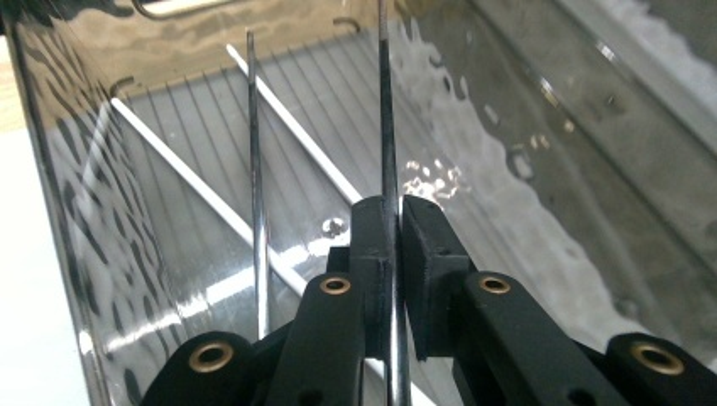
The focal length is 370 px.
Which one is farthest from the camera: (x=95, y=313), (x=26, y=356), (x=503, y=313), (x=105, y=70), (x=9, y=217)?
(x=105, y=70)

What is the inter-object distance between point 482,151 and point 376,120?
6.0 centimetres

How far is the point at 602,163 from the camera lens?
6.26 inches

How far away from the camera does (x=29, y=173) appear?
6.78 inches

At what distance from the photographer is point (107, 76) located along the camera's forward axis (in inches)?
7.50

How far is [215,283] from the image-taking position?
0.160m

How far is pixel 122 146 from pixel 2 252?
0.066 m

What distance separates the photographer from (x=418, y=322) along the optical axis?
0.078m

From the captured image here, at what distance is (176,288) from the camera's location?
0.515 ft

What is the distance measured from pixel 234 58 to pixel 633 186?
0.211m

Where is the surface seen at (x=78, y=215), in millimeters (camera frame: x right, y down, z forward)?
(-80, 4, 104)

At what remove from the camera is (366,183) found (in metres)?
0.189

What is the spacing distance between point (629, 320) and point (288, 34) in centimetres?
23.8

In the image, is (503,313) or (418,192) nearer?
(503,313)

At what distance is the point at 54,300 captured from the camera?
152 millimetres

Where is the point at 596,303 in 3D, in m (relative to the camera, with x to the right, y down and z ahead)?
(0.114, 0.048, 0.175)

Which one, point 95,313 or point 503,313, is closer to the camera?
point 503,313

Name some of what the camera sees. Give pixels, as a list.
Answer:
- thin metal rod (384, 109)
